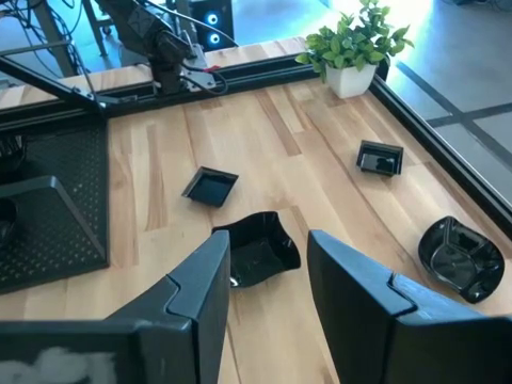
the wavy-edged plate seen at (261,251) observed depth ... 17 inches.
